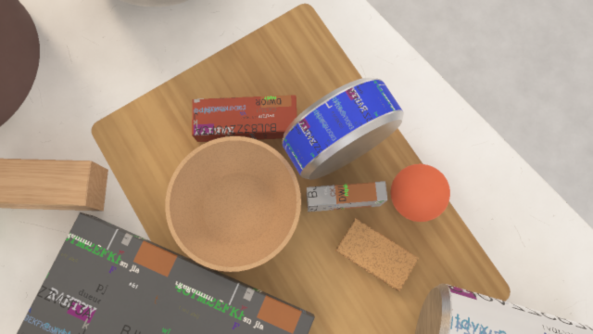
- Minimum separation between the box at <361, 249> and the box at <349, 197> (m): 0.008
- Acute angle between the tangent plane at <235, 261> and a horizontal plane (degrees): 66
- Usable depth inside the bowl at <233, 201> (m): 0.032
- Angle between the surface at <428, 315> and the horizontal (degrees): 90
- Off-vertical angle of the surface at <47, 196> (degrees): 90
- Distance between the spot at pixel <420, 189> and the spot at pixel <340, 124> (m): 0.079
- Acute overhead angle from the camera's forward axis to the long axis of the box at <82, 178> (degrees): 85
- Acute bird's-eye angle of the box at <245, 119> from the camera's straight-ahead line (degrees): 89
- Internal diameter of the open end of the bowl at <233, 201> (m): 0.091
